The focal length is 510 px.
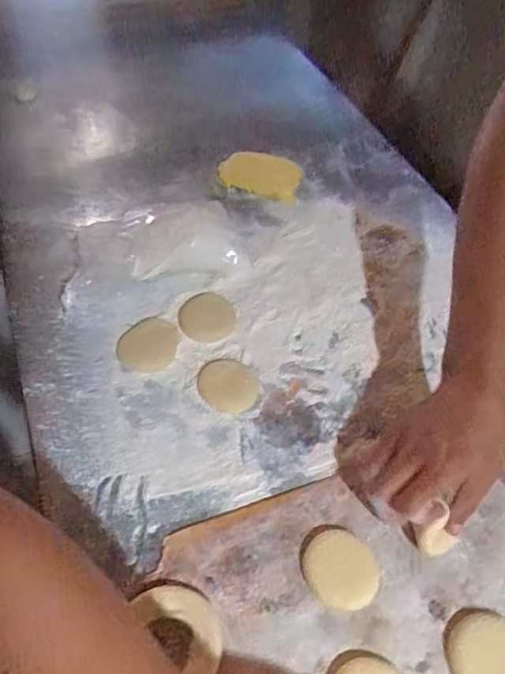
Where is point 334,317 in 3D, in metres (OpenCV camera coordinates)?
(0.099, -0.023, 0.614)

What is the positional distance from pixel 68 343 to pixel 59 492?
0.539 ft

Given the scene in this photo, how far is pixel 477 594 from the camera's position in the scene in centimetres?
43.9

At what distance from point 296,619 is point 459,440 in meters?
0.20

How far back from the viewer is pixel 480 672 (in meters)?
0.40

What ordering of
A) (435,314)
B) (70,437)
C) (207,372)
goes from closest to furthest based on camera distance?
(70,437)
(207,372)
(435,314)

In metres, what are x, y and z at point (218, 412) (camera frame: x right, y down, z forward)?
(-0.035, 0.078, 0.529)

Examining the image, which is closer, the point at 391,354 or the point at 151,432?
the point at 151,432

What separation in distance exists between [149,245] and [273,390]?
0.715ft

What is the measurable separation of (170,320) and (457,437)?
32.3cm

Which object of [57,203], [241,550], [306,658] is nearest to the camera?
[306,658]

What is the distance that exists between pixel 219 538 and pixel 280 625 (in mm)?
84

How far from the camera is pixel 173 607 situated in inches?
15.84

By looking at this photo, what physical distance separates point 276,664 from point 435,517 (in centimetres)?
17.5

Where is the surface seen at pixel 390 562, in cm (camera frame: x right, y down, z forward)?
(12.1, 19.7, 44.7)

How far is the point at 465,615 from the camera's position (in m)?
0.42

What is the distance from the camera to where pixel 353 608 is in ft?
1.39

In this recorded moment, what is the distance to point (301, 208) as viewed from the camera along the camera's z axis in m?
0.72

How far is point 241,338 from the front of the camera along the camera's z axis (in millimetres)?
584

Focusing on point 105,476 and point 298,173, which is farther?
point 298,173

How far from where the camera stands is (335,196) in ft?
2.49

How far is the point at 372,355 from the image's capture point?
594 millimetres

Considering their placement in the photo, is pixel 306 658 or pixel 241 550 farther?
pixel 241 550
